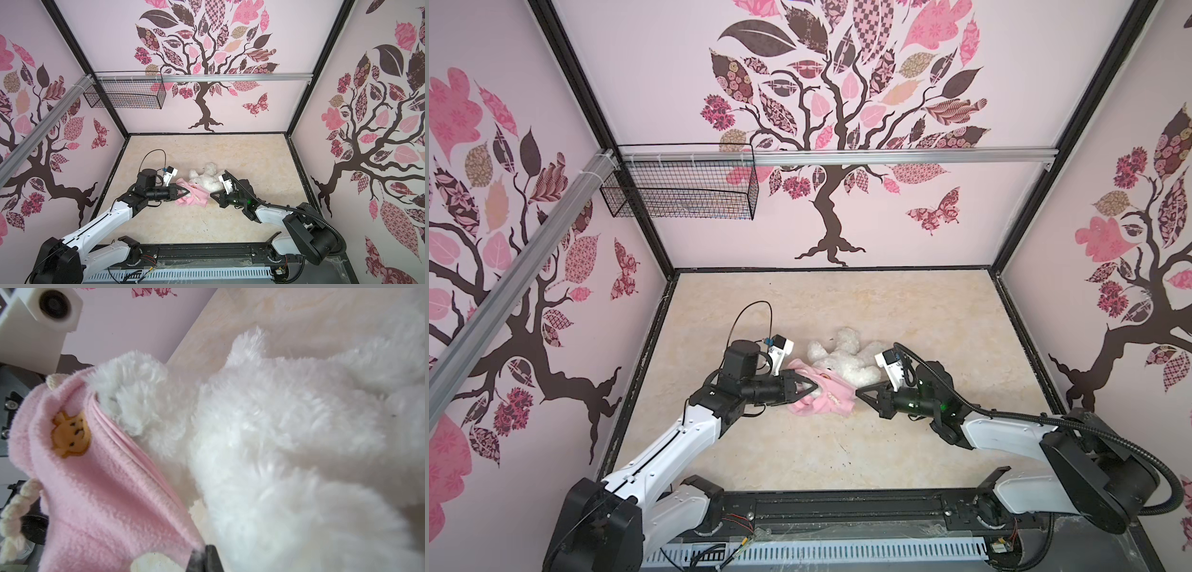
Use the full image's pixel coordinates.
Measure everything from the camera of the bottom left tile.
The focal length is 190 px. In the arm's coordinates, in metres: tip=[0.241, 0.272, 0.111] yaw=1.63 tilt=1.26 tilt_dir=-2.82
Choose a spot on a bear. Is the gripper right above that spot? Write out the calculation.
Bear: pixel (131, 399)
Spot straight below the gripper: (201, 556)
Error right in the picture ≈ -0.008 m
Error up in the picture ≈ 0.068 m
Picture right, in the arm's axes = (cos(yaw), sin(yaw)) = (cos(1.63), sin(1.63)) = (-0.059, 0.998)
Picture up, in the arm's axes = (-sin(yaw), cos(yaw)) = (-0.998, -0.059)
Move = error right · picture right + error up · picture up = -0.008 · (-0.059, 0.998) + 0.068 · (-0.998, -0.059) = (-0.067, -0.012) m
Goal = tip + move = (0.241, 0.272) + (-0.067, -0.012) = (0.174, 0.260) m
Distance to move = √((-0.067)² + (-0.012)²) = 0.068 m
Lined up (within 0.02 m)? 0.068 ≥ 0.02, so no
